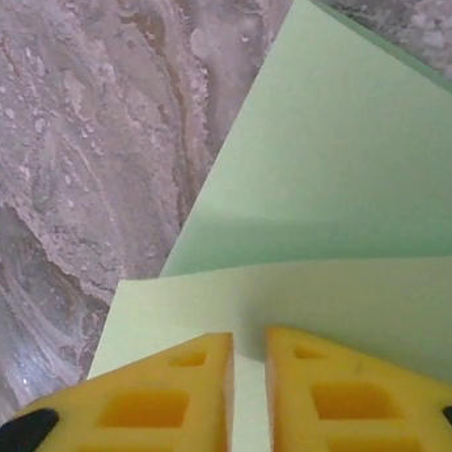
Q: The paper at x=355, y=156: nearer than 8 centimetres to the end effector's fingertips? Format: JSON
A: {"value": true}
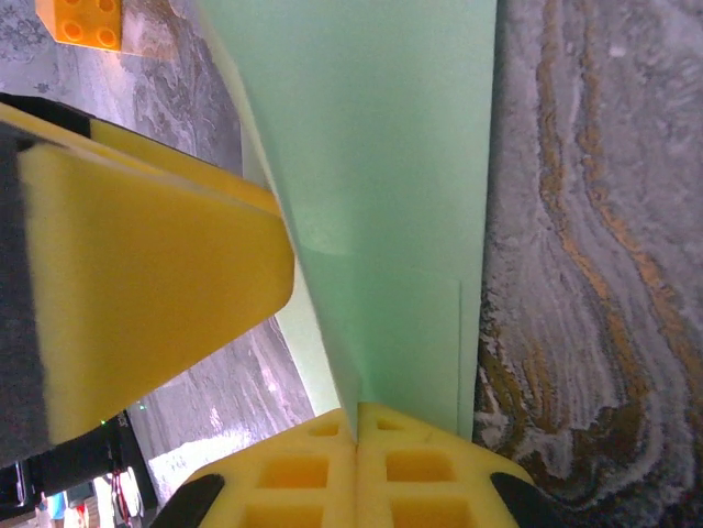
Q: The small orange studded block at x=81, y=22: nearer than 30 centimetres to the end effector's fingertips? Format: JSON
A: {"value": true}
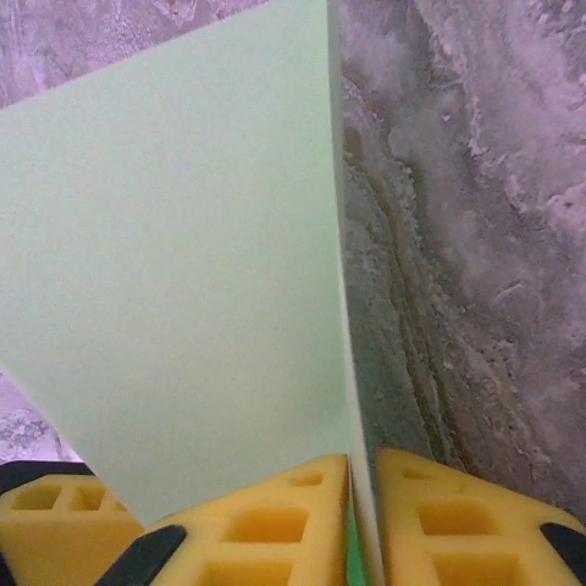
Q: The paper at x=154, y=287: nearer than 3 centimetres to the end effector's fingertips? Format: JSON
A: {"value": false}
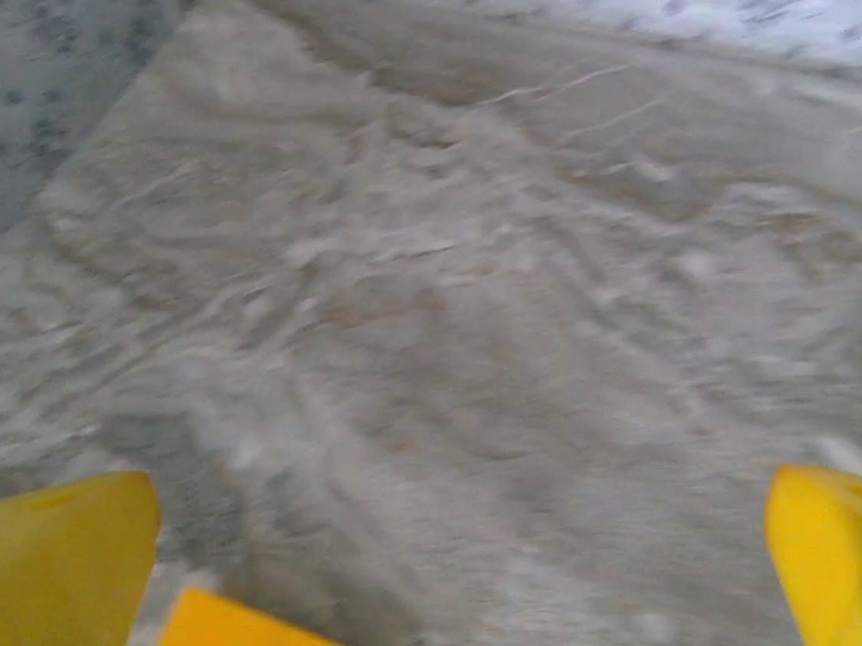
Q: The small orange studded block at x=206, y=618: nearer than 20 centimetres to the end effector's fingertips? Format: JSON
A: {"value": true}
